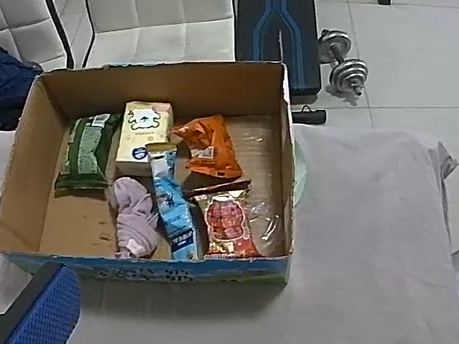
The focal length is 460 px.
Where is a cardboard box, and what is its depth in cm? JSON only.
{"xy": [23, 151], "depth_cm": 52.9}
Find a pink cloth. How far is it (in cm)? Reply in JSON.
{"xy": [135, 215], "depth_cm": 53.5}
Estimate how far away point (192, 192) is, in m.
0.56
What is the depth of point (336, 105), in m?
1.62
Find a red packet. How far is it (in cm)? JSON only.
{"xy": [230, 226], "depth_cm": 53.6}
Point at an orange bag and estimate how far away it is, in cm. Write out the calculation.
Pixel: (210, 145)
Endpoints: (196, 117), (218, 178)
Apparent size = √((218 - 196)² + (178 - 117)²) = 65 px
Physical size ≈ 8.6 cm
Depth = focal length × physical size / apparent size = 460 × 8.6 / 65 = 60.9 cm
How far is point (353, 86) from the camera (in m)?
1.60
